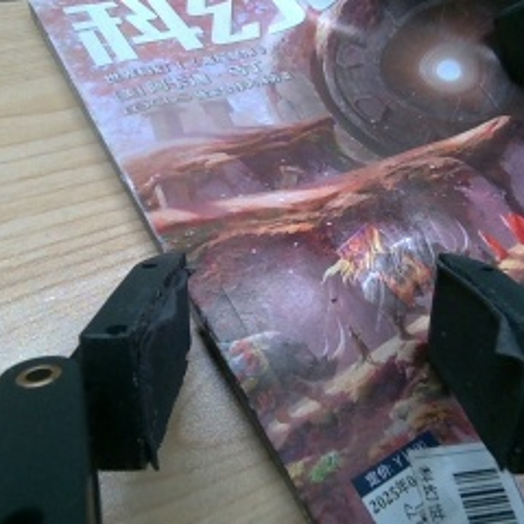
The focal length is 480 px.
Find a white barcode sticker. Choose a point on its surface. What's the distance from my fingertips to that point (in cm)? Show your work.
Where the fingertips would meet: pixel (304, 294), depth ≈ 11.4 cm
White barcode sticker: pixel (468, 492), depth ≈ 7.9 cm
Forward = object depth - fingertip depth = 7.9 - 11.4 = -3.5 cm
Right of the fingertips ≈ 2.5 cm
Down from the fingertips ≈ 3.1 cm
Straight-line distance = sqrt(forward^2 + right^2 + down^2) = sqrt((-3.5)^2 + 2.5^2 + 3.1^2) = 5.3 cm
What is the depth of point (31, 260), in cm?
11.8
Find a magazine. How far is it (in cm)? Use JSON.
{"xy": [332, 147], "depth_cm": 14.2}
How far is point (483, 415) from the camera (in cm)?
7.6
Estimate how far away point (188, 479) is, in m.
0.09
